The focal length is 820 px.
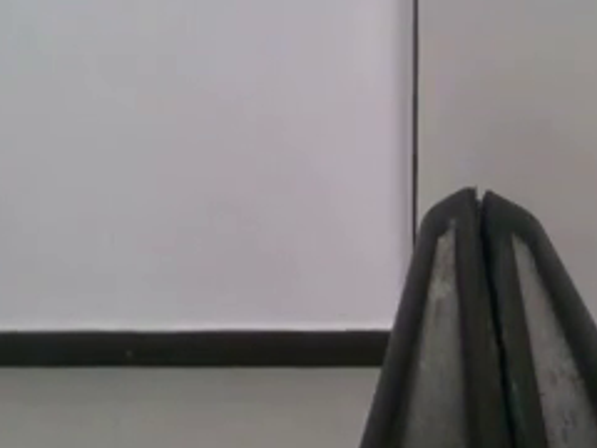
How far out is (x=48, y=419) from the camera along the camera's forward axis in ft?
3.965

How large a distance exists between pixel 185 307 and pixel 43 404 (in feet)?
0.841

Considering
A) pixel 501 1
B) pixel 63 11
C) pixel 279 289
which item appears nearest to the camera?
pixel 501 1

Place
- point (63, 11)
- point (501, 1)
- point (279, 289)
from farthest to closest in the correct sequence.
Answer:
point (279, 289) > point (63, 11) > point (501, 1)

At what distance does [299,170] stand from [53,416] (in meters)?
0.526

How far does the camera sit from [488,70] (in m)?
0.584

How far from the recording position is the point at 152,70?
0.951 meters

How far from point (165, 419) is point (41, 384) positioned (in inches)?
8.18

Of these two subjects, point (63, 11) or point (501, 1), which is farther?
point (63, 11)

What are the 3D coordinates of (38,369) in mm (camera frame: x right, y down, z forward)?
(-383, 220, 1278)

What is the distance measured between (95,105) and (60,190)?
14.3 centimetres

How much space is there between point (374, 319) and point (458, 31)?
0.654 metres

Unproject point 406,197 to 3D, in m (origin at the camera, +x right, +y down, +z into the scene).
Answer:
(0.088, -0.021, 0.649)

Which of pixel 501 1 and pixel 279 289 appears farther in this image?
pixel 279 289

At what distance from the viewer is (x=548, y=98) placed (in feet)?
1.955

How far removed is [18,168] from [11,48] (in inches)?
6.48

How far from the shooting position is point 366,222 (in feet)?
3.474

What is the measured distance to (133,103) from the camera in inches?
38.56

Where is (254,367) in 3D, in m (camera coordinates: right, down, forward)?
(-0.061, 0.215, 1.231)

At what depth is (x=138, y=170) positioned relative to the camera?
1041 millimetres

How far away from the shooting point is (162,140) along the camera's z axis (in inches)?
39.67

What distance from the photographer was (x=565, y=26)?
55.8 cm
